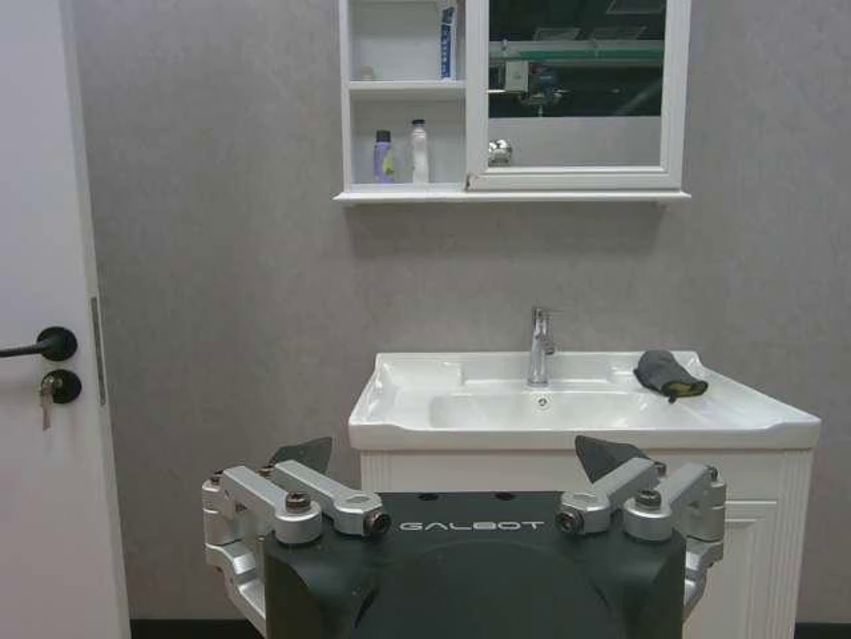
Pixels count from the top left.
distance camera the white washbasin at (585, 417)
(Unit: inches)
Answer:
Around 45 inches.
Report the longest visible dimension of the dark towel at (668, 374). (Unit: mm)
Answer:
Around 138 millimetres.
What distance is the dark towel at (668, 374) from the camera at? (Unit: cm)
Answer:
Around 114 centimetres.
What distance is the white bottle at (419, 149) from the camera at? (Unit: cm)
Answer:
Around 115 centimetres.
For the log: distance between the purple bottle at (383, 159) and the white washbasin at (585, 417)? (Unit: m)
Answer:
Around 0.71 metres.
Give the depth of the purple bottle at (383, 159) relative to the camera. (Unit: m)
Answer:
Around 1.14 metres.
